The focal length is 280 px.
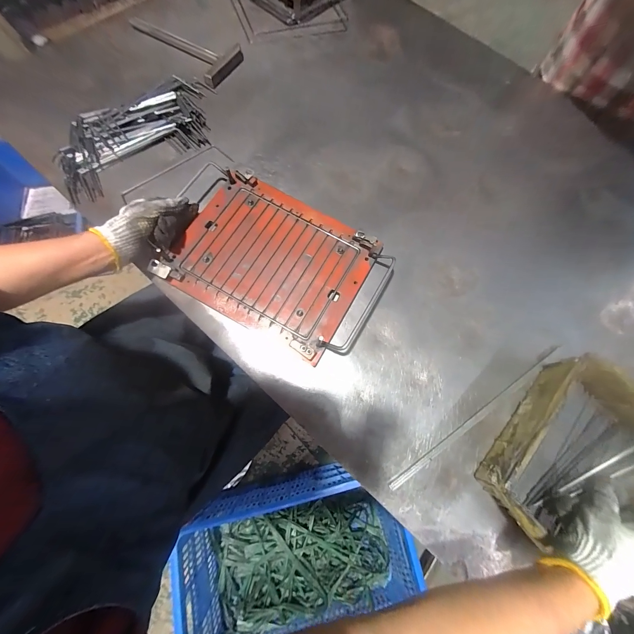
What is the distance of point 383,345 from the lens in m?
0.46

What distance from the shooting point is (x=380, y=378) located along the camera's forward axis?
443mm

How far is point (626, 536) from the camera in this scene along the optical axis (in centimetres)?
27.6

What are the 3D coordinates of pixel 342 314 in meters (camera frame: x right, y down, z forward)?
(0.041, -0.004, 0.456)

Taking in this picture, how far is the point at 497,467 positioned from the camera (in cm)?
37.1

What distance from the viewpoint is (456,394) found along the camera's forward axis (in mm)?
436

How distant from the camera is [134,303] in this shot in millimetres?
588

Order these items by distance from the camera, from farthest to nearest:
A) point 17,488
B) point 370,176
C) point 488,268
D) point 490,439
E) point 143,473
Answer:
point 370,176 → point 488,268 → point 490,439 → point 143,473 → point 17,488

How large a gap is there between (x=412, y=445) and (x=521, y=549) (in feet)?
0.59

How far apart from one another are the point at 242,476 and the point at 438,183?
1080 mm

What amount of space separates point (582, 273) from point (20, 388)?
2.537 feet

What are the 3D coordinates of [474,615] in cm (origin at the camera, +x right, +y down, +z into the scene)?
(13.4, 25.3, 24.2)

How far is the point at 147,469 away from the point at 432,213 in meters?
0.57

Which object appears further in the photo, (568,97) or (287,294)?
(568,97)

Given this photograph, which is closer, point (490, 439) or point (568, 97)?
point (490, 439)

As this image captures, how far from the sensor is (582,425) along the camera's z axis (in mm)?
409

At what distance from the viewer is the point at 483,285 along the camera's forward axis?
49.4 cm

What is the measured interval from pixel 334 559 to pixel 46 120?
1318mm

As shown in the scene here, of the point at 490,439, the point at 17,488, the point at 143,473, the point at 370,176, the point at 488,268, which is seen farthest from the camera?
the point at 370,176

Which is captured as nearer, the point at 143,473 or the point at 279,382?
the point at 143,473

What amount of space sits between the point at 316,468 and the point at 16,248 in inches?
38.57

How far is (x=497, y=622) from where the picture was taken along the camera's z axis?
236 millimetres

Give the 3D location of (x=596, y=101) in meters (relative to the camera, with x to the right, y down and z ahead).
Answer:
(0.636, -0.490, 0.648)
